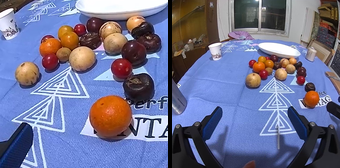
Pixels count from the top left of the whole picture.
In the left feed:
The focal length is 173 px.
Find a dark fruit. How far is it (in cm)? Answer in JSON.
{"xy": [138, 86], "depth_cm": 21.1}
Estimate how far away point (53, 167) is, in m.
0.17
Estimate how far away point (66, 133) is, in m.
0.20
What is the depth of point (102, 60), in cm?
30.2
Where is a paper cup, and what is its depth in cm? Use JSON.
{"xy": [7, 23], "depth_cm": 45.0}
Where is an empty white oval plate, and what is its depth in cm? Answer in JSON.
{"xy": [124, 1], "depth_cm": 48.3}
